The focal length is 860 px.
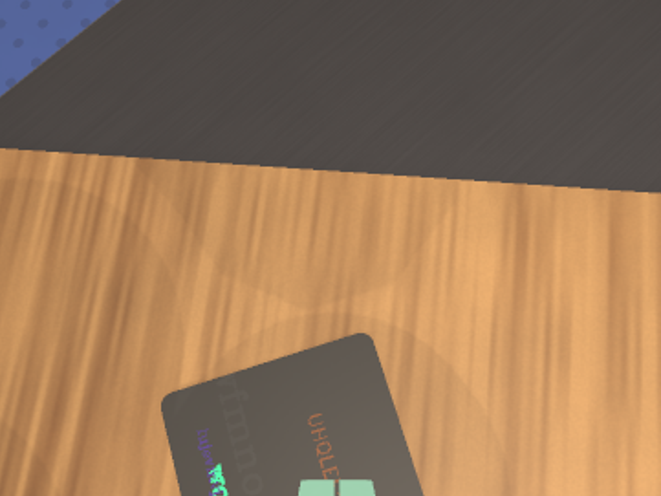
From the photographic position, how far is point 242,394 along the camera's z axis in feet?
0.679

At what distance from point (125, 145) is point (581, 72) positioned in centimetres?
12.5

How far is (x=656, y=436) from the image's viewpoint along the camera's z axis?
196 mm

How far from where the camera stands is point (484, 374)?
0.668 ft

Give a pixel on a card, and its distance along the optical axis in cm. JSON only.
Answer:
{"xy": [290, 440], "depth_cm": 20.2}

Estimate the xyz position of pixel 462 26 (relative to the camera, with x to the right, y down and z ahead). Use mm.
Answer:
(36, -61, 236)

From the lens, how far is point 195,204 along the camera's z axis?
0.225m

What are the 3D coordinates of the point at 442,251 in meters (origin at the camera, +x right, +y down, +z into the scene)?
(0.028, 0.001, 0.214)

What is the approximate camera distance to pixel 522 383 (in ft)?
0.663

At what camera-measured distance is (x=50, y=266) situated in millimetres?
223

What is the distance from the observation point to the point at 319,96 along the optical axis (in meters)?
0.234

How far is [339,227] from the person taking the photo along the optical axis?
0.717ft

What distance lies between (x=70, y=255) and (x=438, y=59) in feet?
0.365
